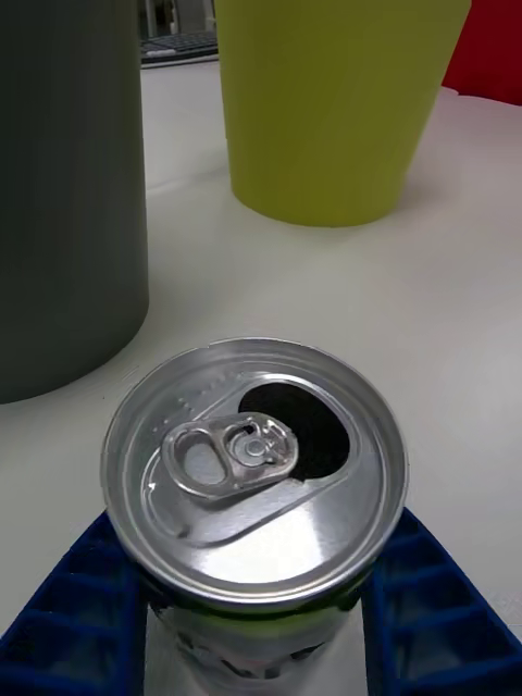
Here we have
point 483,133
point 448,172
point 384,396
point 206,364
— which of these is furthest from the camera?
point 483,133

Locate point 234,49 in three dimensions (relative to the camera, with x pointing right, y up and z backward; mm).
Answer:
(-17, 205, -289)

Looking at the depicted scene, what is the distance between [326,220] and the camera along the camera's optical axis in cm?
34.4

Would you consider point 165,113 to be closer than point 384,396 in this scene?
No

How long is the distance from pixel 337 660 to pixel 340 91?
303 millimetres

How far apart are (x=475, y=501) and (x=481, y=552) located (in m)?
0.022

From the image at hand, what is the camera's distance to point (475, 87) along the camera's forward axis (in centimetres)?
71.7

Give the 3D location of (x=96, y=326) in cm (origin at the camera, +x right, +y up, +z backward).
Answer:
(-8.1, 1.2, -21.1)

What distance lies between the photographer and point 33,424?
199 millimetres

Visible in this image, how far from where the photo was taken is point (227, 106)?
13.10 inches

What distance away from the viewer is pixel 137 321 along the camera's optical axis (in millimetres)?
245

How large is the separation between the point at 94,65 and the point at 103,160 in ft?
0.106

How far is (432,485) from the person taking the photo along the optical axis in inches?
7.28

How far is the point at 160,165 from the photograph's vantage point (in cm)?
43.2

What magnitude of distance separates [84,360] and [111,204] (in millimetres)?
79

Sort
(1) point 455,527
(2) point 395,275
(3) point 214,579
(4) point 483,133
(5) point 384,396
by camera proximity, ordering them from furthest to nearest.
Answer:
1. (4) point 483,133
2. (2) point 395,275
3. (5) point 384,396
4. (1) point 455,527
5. (3) point 214,579

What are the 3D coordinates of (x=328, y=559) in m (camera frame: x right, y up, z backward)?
(0.014, -0.043, -0.086)

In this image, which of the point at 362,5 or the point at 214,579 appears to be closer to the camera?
the point at 214,579

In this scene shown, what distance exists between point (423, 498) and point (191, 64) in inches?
33.88

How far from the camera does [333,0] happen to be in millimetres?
239

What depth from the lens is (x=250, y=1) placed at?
10.15 inches

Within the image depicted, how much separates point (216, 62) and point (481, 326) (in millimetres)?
784
